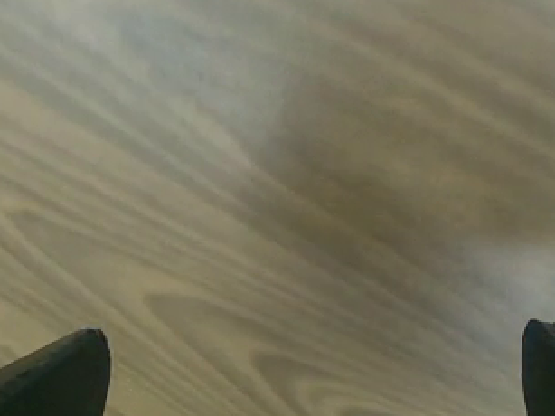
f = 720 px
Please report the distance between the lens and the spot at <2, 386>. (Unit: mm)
Approximately 110 millimetres.
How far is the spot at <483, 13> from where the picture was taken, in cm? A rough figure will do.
Approximately 16 centimetres.
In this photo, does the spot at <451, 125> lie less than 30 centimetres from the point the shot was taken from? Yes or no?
Yes.
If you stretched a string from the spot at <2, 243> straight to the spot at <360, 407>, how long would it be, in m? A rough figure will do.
Approximately 0.11 metres.
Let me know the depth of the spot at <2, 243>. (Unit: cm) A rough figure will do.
Approximately 21 centimetres.
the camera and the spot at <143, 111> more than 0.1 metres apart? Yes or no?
Yes.
